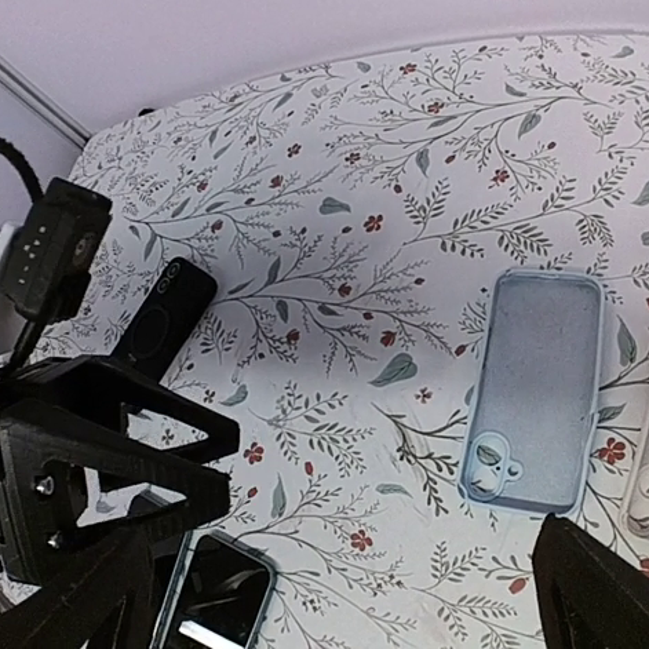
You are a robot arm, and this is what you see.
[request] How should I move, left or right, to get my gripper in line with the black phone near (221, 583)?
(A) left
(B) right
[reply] (A) left
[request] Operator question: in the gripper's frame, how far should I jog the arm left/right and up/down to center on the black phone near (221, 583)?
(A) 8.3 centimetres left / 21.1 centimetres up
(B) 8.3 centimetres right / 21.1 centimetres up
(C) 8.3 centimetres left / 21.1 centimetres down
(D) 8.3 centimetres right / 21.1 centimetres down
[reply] (C) 8.3 centimetres left / 21.1 centimetres down
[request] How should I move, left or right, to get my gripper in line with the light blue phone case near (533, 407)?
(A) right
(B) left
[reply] (A) right
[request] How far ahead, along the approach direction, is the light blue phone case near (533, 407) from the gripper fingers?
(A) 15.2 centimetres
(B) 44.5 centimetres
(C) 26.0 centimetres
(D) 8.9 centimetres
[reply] (A) 15.2 centimetres
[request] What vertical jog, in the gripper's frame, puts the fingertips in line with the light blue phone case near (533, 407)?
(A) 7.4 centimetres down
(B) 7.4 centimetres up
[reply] (A) 7.4 centimetres down
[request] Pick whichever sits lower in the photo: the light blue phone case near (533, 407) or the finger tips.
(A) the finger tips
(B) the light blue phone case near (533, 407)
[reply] (A) the finger tips
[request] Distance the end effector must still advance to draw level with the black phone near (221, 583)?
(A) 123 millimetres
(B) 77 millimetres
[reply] (A) 123 millimetres
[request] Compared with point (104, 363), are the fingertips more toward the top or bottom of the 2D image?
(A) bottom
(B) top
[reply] (A) bottom
